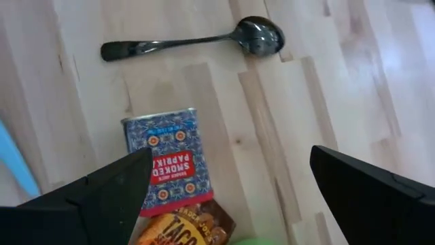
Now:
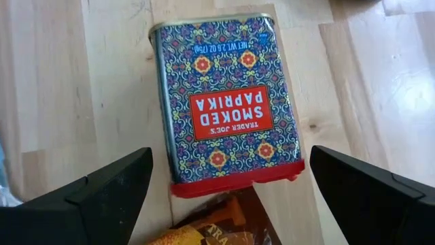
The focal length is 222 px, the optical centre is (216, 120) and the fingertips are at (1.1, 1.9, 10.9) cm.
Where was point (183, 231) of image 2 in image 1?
[162, 217]
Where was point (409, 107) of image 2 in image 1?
[299, 121]
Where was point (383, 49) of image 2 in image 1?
[280, 85]
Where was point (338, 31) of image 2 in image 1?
[251, 76]
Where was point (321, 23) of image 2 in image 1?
[239, 72]
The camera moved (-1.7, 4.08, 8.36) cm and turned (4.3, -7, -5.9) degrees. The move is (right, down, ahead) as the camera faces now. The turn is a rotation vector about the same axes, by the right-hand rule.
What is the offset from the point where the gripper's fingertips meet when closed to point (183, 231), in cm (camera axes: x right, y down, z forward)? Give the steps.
Match in image 1: (162, 217)
Lens distortion: small
Without the rotation = (162, 217) rotated by (-4.3, 7, 5.9) degrees = (178, 230)
Disparity in x = 178 − 183 = -5 px, too small to triangulate
Depth by eye ≈ 12.5 cm
Right of the camera = (x − centre x) × depth ÷ focal length = (183 − 216) × 12.5 ÷ 222 = -1.9 cm
Down from the camera = (y − centre y) × depth ÷ focal length = (231 − 120) × 12.5 ÷ 222 = 6.2 cm
Offset = (right, down, depth) − fingertips = (-1.9, 6.2, 12.5) − (1.1, 1.9, 10.9) = (-3.0, 4.3, 1.6) cm
Between the fingers? no
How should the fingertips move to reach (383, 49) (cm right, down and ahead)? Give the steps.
Match in image 1: (280, 85)
Lens distortion: small
Without the rotation = (280, 85) rotated by (-4.3, 7, 5.9) degrees = (312, 109)
Disparity in x = 312 − 383 = -71 px
Pixels from centre = 312 − 216 = 96 px
Depth = (focal length × move right − pixels from centre × move ahead) ÷ disparity = (222 × (-1.7) − 96 × 8.36) ÷ (-71) = (-377.4 − 802.56) ÷ (-71) = -1179.96 ÷ (-71) = 16.6 cm
Right of the camera ≈ 12.7 cm
Down from the camera ≈ -5.4 cm
Offset = (right, down, depth) − fingertips = (12.7, -5.4, 16.6) − (1.1, 1.9, 10.9) = (11.6, -7.3, 5.7) cm
Between the fingers? no
